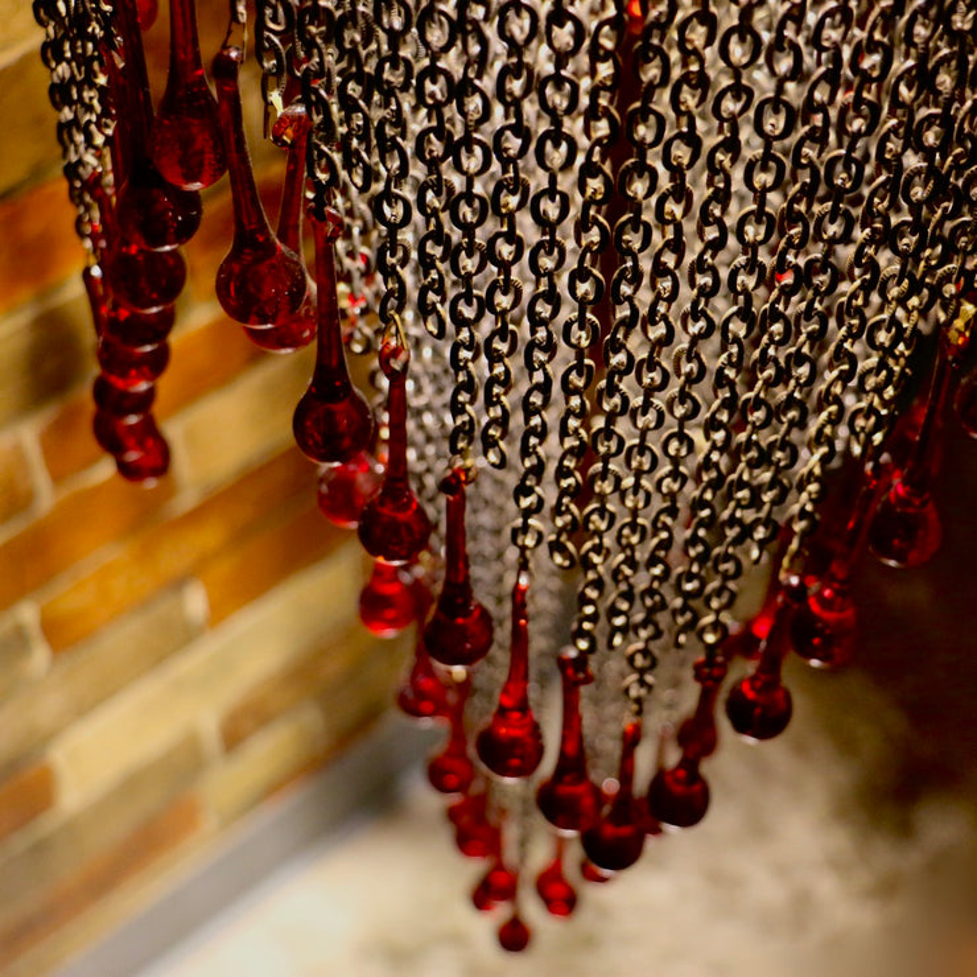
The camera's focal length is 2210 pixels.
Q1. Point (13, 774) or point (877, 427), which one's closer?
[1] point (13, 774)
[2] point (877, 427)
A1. 2

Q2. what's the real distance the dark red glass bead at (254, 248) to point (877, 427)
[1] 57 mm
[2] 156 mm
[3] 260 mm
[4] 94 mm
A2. 2

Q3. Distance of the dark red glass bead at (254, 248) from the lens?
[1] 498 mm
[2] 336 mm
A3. 1

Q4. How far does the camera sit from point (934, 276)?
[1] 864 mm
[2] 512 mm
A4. 2

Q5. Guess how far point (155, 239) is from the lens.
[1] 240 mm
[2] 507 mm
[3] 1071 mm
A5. 2

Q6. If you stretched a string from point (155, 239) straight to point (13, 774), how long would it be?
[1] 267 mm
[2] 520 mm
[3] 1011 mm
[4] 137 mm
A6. 1

